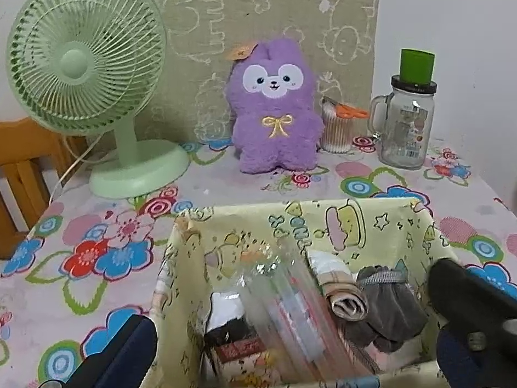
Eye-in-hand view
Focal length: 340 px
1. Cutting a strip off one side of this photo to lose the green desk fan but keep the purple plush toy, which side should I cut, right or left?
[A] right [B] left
B
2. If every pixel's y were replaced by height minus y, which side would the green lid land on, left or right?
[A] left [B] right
B
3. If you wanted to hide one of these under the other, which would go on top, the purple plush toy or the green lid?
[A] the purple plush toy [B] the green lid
A
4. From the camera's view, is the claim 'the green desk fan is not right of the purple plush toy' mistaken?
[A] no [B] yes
A
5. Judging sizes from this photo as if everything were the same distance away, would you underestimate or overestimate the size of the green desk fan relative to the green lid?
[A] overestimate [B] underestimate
A
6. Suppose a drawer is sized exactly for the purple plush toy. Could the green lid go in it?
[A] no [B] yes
B
